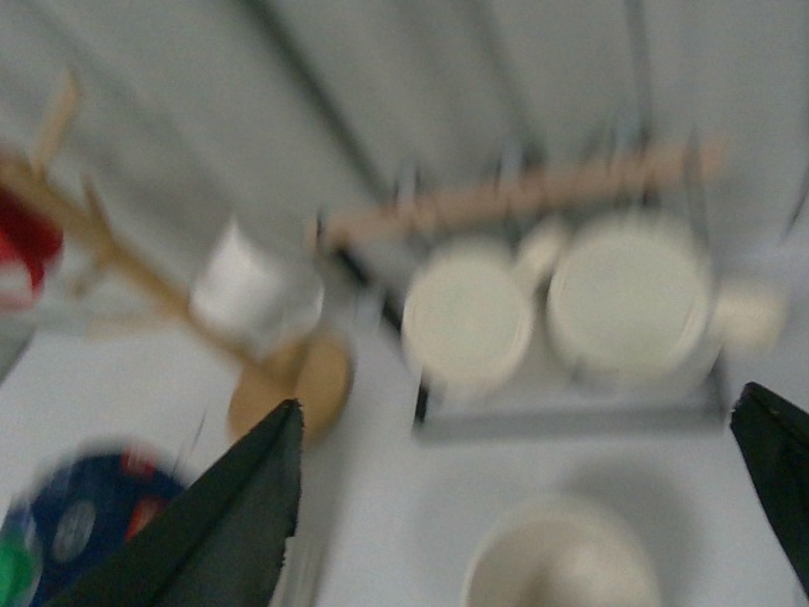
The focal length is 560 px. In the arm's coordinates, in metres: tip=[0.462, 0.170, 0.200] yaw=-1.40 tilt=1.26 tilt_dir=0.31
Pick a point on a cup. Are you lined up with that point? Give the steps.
Cup: pixel (562, 558)
Spot straight below the gripper: below the image
Gap right in the image ≈ -0.043 m
Gap up in the image ≈ 0.031 m
Image right, in the arm's axes = (cos(yaw), sin(yaw)) = (cos(-1.40), sin(-1.40)) = (0.170, -0.985)
Image up, in the arm's axes = (-sin(yaw), cos(yaw)) = (0.985, 0.170)
Move = gap right × image right + gap up × image up = -0.043 × (0.170, -0.985) + 0.031 × (0.985, 0.170) = (0.023, 0.048) m
Target = tip + move = (0.462, 0.170) + (0.023, 0.048) = (0.485, 0.218) m
Length of the move = √(0.023² + 0.048²) = 0.053 m
Lined up (within 0.02 m)? 0.053 ≥ 0.02, so no
